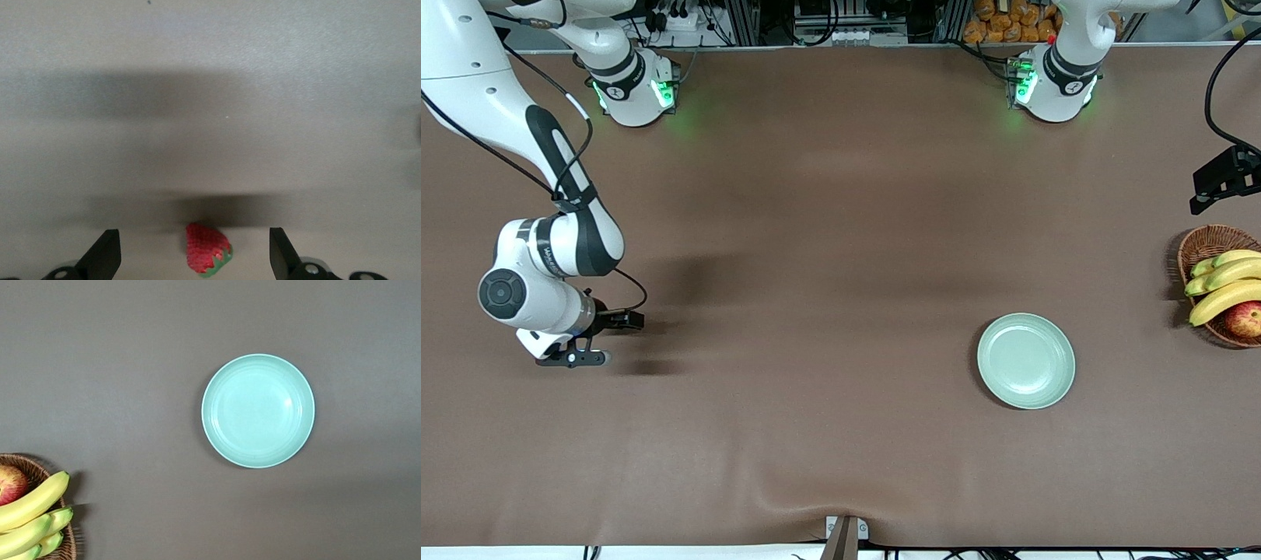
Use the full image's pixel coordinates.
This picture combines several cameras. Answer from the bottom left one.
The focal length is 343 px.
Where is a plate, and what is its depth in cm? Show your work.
Position in the image: (259, 410)
Opposite edges: (201, 410), (314, 410)
Span in the image = 314 - 201 = 113 px
Physical span ≈ 20.1 cm
Depth = focal length · physical span / span in the image = 343 · 20.1 / 113 = 61.0 cm
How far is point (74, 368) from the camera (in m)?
0.612
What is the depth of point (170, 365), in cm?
61.2
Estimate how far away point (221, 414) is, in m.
0.616
